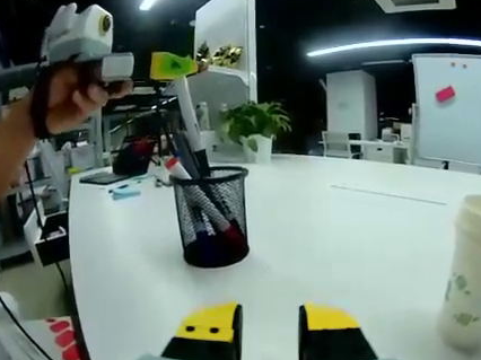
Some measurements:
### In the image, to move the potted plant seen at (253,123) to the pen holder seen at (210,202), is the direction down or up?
down

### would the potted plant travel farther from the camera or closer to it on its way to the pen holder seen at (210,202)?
closer

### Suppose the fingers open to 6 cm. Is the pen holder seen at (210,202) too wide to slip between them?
yes

